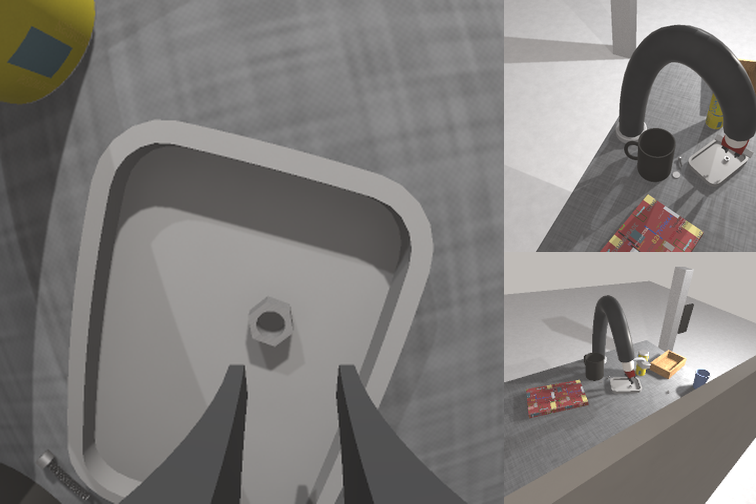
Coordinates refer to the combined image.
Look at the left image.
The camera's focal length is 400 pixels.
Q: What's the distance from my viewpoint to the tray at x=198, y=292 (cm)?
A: 12.9
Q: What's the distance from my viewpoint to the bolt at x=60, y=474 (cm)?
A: 14.9
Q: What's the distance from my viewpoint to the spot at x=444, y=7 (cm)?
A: 10.7
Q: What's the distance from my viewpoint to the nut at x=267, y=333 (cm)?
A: 12.6
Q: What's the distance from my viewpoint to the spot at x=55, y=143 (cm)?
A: 12.9
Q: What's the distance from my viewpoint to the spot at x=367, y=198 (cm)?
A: 11.8
